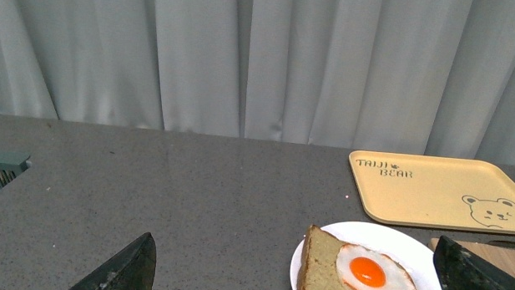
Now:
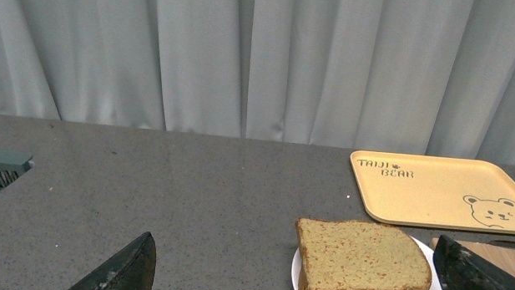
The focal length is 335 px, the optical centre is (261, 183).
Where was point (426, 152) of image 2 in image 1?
[425, 152]
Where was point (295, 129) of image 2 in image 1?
[293, 129]
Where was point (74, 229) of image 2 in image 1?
[72, 229]
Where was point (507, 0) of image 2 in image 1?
[506, 0]
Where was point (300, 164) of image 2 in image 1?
[298, 164]
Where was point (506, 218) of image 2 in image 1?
[505, 218]
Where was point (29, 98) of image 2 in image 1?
[27, 97]
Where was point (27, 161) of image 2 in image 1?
[25, 161]
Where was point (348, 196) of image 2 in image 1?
[347, 196]
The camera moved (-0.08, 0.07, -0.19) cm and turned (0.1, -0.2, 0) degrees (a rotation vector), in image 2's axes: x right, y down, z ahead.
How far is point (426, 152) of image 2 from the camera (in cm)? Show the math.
In image 1: (425, 152)
Lens distortion: small
Corrected for the turn = (425, 152) rotated by (-0.1, 0.2, 0) degrees = (426, 153)
Shift in y = 153 - 152 = 1 px, too small to triangulate
Depth by eye: about 73.7 cm
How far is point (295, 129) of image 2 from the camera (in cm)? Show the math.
In image 1: (293, 129)
Lens distortion: small
Corrected for the turn = (293, 129) rotated by (-0.1, 0.2, 0) degrees = (294, 130)
Shift in x = 294 - 295 = -1 px, too small to triangulate
Depth by eye: about 73.5 cm
